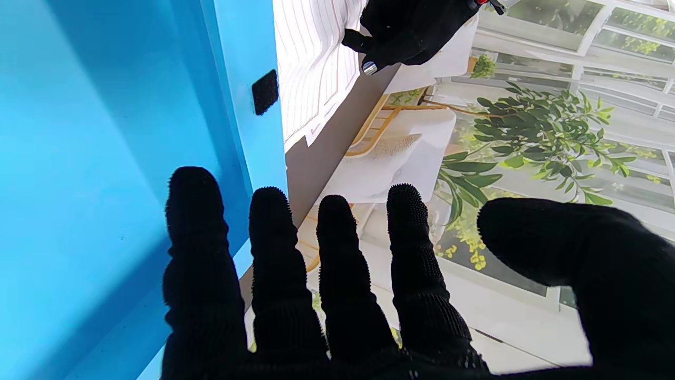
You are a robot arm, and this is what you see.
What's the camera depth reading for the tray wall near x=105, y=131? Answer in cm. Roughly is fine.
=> 15
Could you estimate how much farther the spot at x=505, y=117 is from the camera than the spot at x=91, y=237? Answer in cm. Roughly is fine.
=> 53
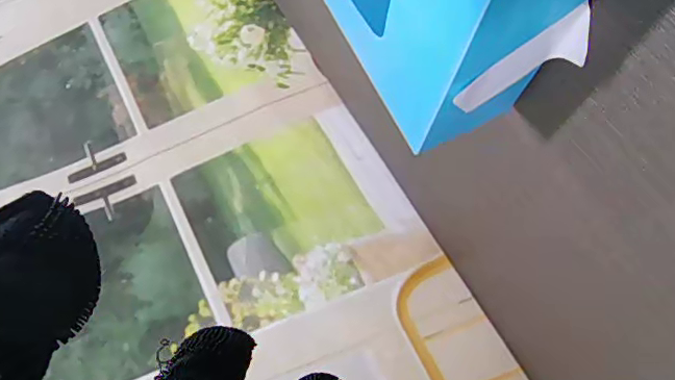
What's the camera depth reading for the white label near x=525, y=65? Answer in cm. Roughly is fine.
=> 28
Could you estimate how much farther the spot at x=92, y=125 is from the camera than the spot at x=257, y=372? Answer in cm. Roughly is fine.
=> 13
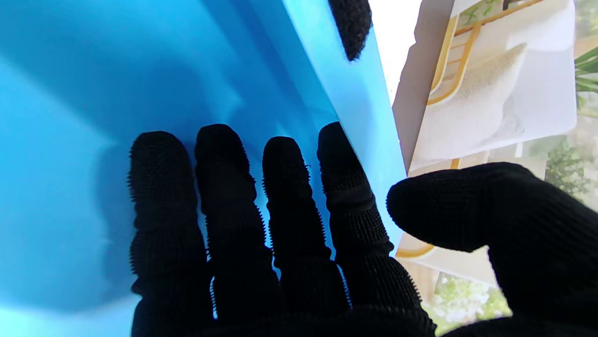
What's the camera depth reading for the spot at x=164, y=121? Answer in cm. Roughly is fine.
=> 10
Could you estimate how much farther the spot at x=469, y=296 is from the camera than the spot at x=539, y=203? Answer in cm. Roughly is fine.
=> 28
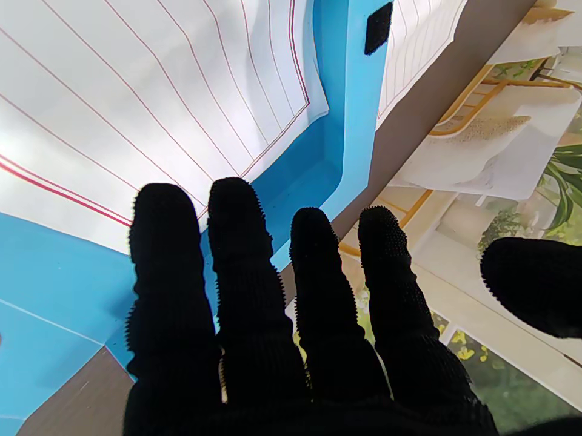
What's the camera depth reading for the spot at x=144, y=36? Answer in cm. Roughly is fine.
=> 14
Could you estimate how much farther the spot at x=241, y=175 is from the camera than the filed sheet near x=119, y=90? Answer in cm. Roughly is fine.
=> 11
